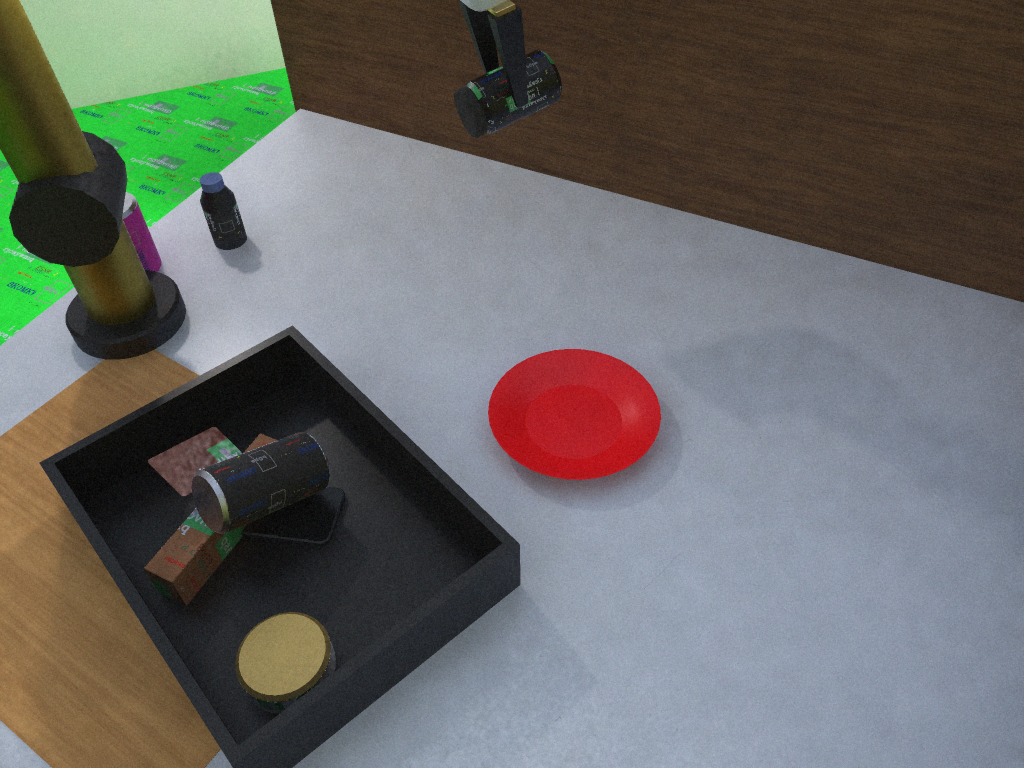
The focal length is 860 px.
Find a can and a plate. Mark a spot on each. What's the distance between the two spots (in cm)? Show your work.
Can: at (260, 482), depth ≈ 83.0 cm
Plate: at (574, 414), depth ≈ 100.0 cm
Difference in the image plane ≈ 32.1 cm
Depth difference = 100.0 − 83.0 = 17.0 cm
Total distance = √(difference in the image plane² + depth difference²) = √(32.1² + 17.0²) = 36.3 cm
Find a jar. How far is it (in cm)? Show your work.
Pixel: (497, 101)
Opposite edges: (460, 116), (557, 70)
Apparent span = √((557 − 460)² + (116 − 70)²) = 107 px
Real span ≈ 12.2 cm
Distance = focal length × real span / apparent span = 860 × 12.2 / 107 = 98.1 cm
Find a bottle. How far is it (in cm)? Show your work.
Pixel: (221, 212)
Opposite edges: (208, 173), (233, 248)
Apparent span = √((233 − 208)² + (248 − 173)²) = 79 px
Real span ≈ 11.0 cm
Distance = focal length × real span / apparent span = 860 × 11.0 / 79 = 119.7 cm
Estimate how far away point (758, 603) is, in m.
0.837
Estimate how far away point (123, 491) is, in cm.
93.9
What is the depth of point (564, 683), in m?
0.787
